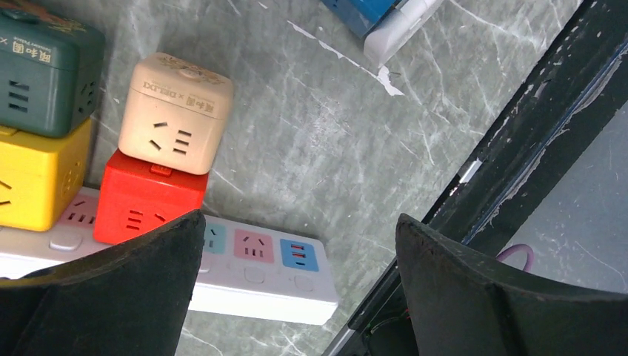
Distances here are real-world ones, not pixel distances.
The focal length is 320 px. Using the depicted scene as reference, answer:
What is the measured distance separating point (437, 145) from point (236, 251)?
21.0cm

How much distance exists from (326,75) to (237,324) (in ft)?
0.914

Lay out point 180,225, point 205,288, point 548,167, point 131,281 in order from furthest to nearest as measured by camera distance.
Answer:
point 548,167, point 205,288, point 180,225, point 131,281

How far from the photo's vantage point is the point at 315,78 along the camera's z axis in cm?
25.6

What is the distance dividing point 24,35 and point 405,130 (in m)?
0.268

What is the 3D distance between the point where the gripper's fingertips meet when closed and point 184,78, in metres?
0.108

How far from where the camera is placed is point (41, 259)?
187 millimetres

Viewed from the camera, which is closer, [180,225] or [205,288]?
[180,225]

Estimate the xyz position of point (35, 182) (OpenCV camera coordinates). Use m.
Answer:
(-0.159, 0.001, 0.181)

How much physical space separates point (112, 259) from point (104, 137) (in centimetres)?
19.3

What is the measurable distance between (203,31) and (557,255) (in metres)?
0.492

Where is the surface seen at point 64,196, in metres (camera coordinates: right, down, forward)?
(-0.165, 0.011, 0.210)

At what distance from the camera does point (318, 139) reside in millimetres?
279

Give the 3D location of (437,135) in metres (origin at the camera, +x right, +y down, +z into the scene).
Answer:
(0.118, -0.043, 0.304)

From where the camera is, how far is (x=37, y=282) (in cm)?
6.5

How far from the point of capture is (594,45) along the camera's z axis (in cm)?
29.7

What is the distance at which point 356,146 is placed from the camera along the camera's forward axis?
11.43 inches

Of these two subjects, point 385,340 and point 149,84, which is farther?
point 385,340

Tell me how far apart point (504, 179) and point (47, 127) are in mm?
394

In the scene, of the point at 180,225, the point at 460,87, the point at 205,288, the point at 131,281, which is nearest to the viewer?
the point at 131,281

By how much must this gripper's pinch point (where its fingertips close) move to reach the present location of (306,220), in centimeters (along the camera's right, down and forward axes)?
(0.0, 2.2, 16.4)

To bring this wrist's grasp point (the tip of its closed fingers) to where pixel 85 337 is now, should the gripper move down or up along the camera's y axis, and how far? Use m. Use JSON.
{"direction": "down", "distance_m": 0.018}

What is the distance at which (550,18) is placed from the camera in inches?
10.93

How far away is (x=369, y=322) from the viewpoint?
0.385m

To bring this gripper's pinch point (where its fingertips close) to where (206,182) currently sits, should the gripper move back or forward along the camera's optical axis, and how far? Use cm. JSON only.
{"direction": "forward", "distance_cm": 6.6}

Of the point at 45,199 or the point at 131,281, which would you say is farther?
the point at 45,199

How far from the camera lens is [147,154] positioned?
0.196 meters
